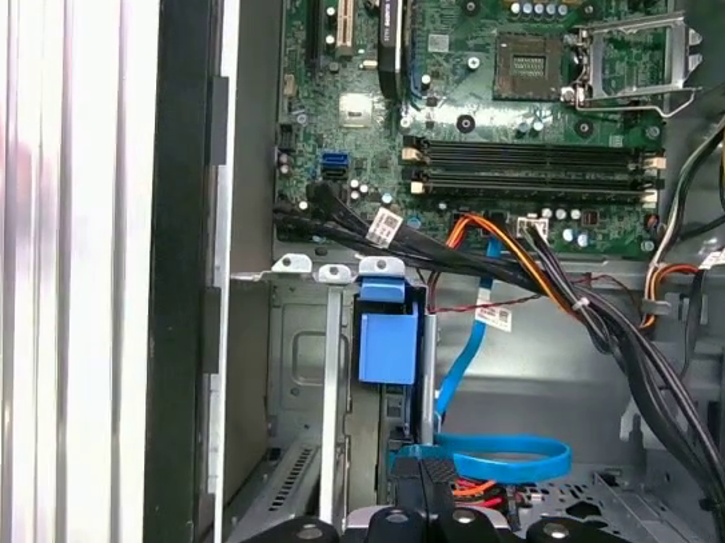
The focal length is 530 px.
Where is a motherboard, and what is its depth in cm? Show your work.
Pixel: (453, 82)
Edge pixels: (281, 84), (654, 105)
Apparent span = sqrt((654 - 281)^2 + (105 - 84)^2) = 374 px
Actual span ≈ 23.3 cm
Depth = focal length * actual span / apparent span = 530 * 23.3 / 374 = 33.0 cm
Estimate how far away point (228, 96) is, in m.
0.191
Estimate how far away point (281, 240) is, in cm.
34.2
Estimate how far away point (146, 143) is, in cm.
36.6
